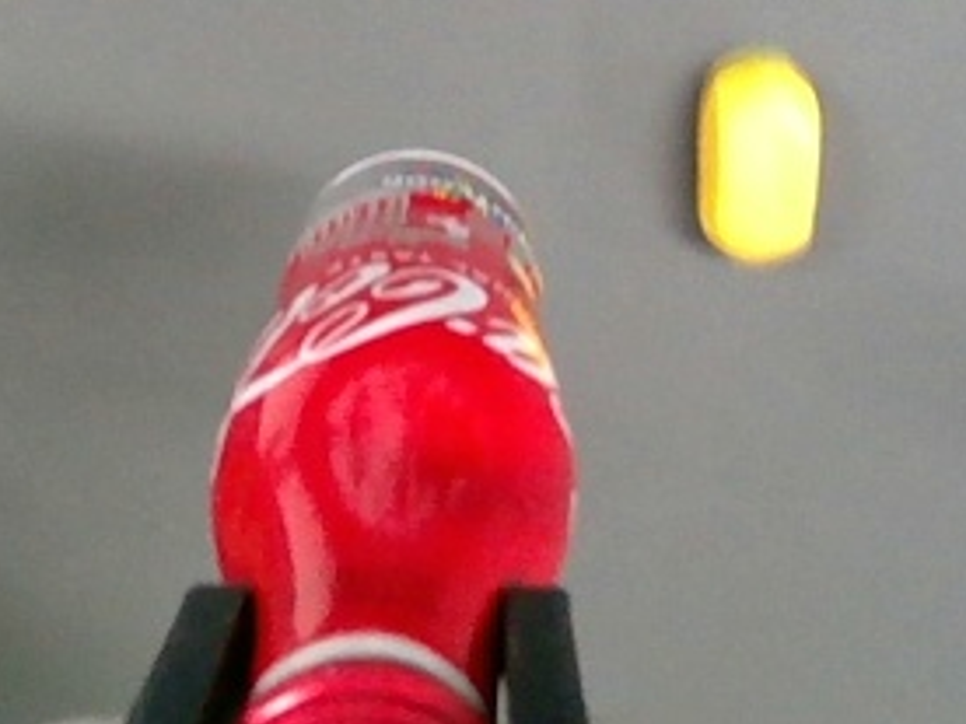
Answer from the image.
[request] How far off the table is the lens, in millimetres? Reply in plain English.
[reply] The camera is at 542 millimetres.
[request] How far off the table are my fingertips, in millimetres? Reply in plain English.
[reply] The tips are 408 millimetres up.
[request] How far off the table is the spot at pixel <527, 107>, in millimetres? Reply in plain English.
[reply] Its height is 0 millimetres.
